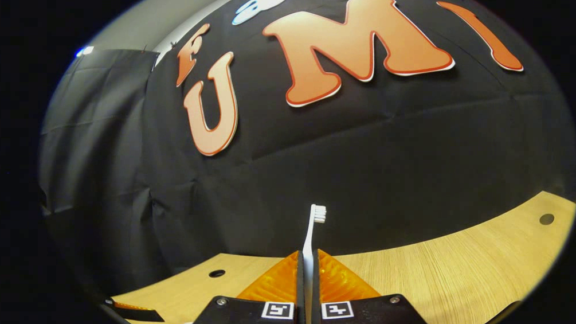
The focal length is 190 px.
> depth check: the spot at column 416, row 137 vs the spot at column 369, row 115, which is farther
a. the spot at column 369, row 115
b. the spot at column 416, row 137
a.
> Depth check: which is nearer the camera, the spot at column 421, row 252 or the spot at column 354, row 242?
a. the spot at column 354, row 242
b. the spot at column 421, row 252
b.
> the depth at the spot at column 165, row 113?
a. 34 cm
b. 66 cm
b.
> How far does the camera sit from the spot at column 368, row 60?
a. 27 cm
b. 43 cm
a.
> How much is the distance from the spot at column 416, row 137 to the spot at column 355, row 242?
a. 92 cm
b. 49 cm
c. 26 cm
d. 14 cm
c.
> Let me know the depth of the spot at column 355, row 242.
a. 33 cm
b. 22 cm
a.
